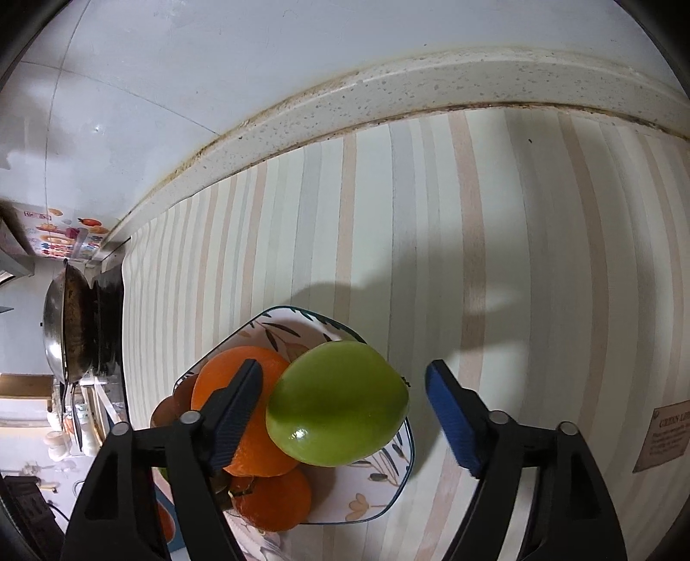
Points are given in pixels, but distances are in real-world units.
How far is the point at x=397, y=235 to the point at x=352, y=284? Approximately 0.043 m
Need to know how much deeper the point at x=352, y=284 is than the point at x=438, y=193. Approximately 0.024 m
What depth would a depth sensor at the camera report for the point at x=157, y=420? Approximately 0.173 m
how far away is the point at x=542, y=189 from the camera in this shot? Approximately 0.117 m
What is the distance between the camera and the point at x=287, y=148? Approximately 0.215 m
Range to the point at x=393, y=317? Approximately 0.158 m
